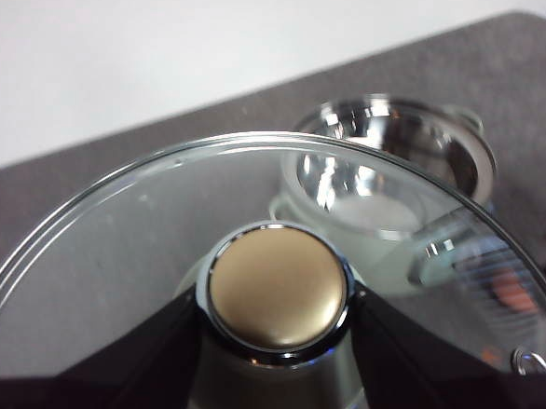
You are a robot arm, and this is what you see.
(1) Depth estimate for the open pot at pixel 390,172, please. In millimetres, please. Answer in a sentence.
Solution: From the look of it, the open pot at pixel 390,172 is 209 mm from the camera.
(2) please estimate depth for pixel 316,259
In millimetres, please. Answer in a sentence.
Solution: The camera is separated from pixel 316,259 by 114 mm.
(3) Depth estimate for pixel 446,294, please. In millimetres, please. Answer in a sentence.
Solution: The distance from the camera to pixel 446,294 is 491 mm.
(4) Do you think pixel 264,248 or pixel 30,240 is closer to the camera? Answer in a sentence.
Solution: In this photo, of pixel 264,248 and pixel 30,240, the one closer to the camera is pixel 264,248.
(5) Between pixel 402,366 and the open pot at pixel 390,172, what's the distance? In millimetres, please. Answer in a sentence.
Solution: Between pixel 402,366 and the open pot at pixel 390,172, the distance is 135 mm.
